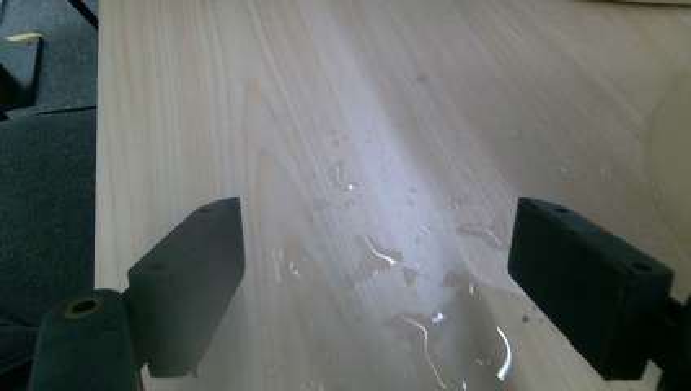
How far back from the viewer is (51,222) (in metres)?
0.194

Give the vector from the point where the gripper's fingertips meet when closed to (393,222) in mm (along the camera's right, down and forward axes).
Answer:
(10, 4, 22)

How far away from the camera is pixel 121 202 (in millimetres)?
142

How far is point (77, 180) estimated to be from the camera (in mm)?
200

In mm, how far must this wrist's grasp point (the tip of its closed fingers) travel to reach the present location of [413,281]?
30

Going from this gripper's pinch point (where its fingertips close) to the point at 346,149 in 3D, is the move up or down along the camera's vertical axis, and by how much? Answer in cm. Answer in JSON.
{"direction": "up", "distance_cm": 2.6}

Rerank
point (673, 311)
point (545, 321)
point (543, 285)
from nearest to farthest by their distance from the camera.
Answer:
point (673, 311) < point (543, 285) < point (545, 321)

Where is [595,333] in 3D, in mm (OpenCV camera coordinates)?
(47, 26, 66)

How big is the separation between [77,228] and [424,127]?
0.194 metres

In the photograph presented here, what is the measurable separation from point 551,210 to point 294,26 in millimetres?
160

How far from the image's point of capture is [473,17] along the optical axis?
0.617 ft

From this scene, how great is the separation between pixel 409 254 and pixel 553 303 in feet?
0.183

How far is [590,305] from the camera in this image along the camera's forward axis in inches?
2.64

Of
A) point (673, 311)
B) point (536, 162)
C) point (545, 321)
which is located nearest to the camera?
point (673, 311)

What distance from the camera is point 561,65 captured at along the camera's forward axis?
17.0 cm

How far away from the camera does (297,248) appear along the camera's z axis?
5.15 inches

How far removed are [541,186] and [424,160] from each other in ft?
0.155

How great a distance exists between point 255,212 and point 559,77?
0.504 ft

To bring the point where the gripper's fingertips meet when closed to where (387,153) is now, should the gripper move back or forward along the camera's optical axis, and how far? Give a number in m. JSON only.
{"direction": "forward", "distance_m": 0.037}

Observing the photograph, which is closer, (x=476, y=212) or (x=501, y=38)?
(x=476, y=212)

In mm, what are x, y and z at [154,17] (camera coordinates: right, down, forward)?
(-106, -99, 195)

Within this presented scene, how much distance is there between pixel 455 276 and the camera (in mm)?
125

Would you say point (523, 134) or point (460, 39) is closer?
point (523, 134)

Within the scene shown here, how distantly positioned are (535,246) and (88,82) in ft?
4.596

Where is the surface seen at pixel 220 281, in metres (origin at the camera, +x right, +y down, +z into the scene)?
(-0.029, 0.020, 0.082)

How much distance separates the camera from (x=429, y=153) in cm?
14.9

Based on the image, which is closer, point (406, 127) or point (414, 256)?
point (414, 256)
